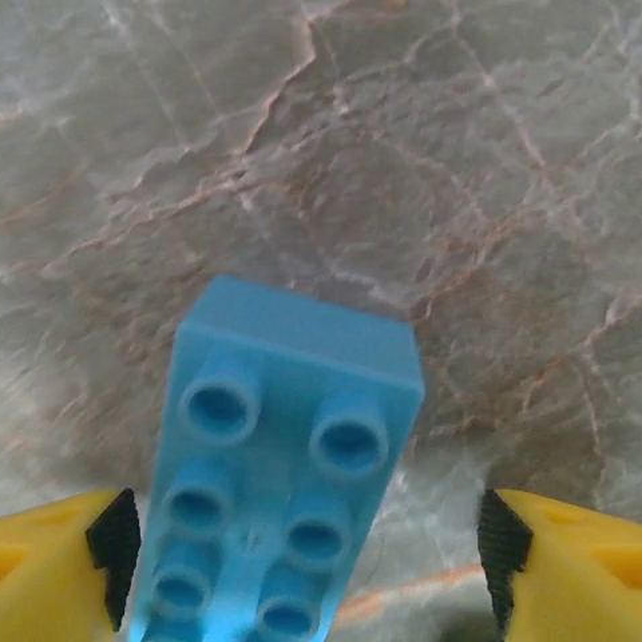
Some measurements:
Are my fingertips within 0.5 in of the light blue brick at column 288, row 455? No
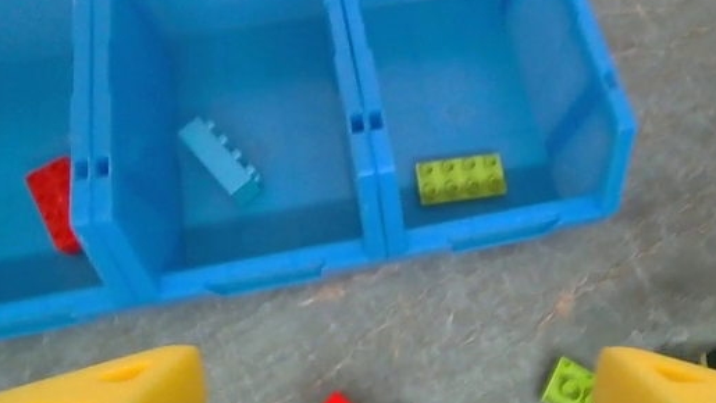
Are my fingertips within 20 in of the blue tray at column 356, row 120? Yes
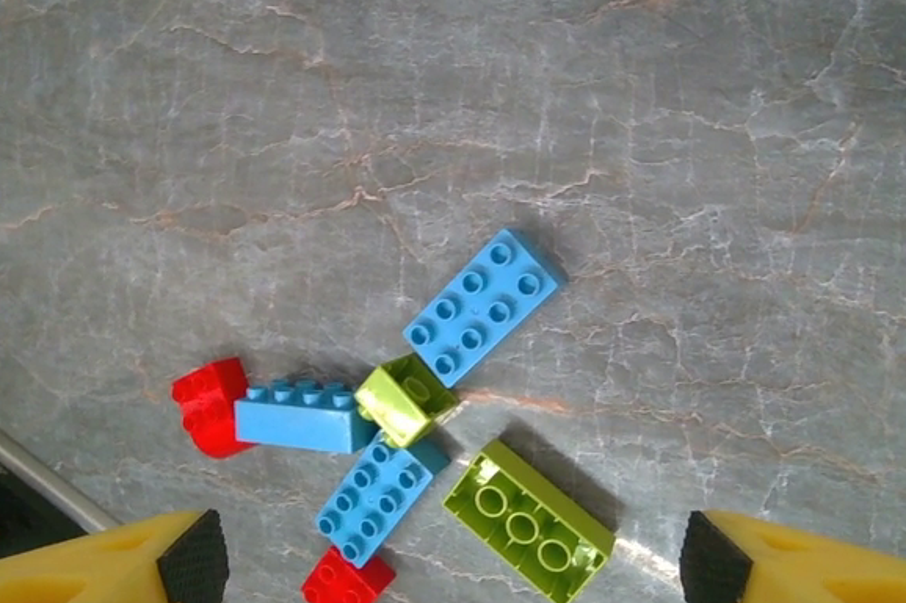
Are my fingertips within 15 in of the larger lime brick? Yes
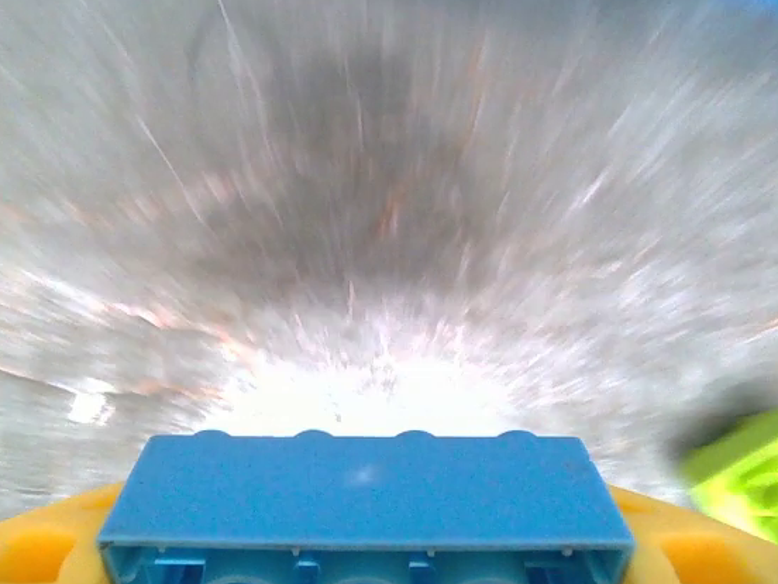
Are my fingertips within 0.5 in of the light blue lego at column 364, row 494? No
